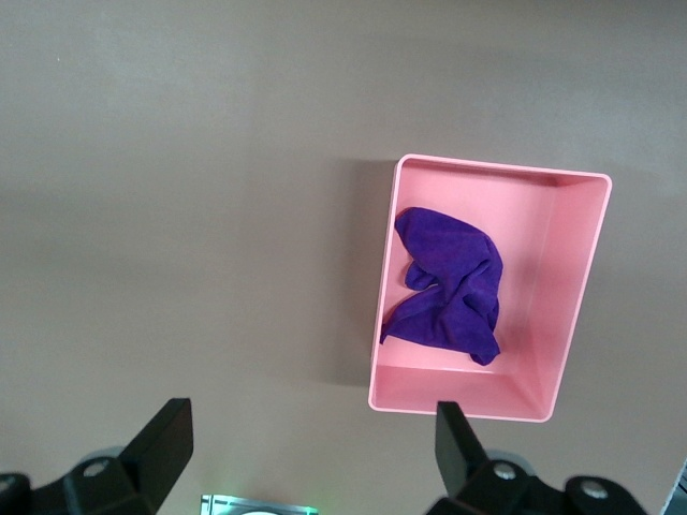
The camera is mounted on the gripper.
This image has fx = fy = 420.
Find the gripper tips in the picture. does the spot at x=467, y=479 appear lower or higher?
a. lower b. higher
a
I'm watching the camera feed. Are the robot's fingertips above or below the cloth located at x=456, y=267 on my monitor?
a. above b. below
b
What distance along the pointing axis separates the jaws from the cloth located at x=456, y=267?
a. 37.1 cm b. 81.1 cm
a
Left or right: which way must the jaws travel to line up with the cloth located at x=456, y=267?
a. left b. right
b
